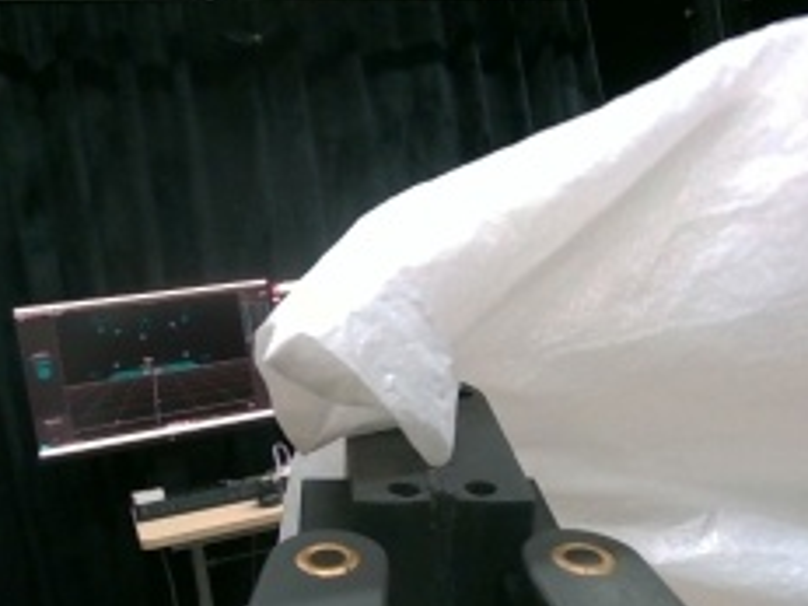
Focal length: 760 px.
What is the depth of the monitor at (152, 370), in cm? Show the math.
Real span ≈ 32.7 cm
Edges: (143, 295), (160, 434)
Span in the image = √((160 - 143)² + (434 - 295)²) = 140 px
Depth = focal length · real span / span in the image = 760 · 32.7 / 140 = 177.5 cm
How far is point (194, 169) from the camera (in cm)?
203.7
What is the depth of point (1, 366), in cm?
190.0
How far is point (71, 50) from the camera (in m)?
1.957
